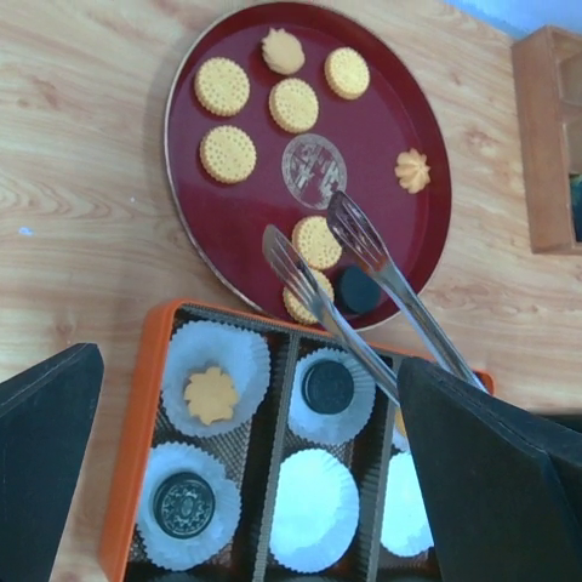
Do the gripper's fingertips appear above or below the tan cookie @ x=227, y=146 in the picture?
Below
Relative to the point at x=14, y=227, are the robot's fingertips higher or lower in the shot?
Lower
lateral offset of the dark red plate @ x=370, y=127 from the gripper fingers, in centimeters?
right by 11
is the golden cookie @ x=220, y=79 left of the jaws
Yes
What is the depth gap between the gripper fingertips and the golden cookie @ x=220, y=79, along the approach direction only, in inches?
13
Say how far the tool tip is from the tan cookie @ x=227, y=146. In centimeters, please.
32
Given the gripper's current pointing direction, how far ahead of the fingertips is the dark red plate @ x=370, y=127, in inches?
15
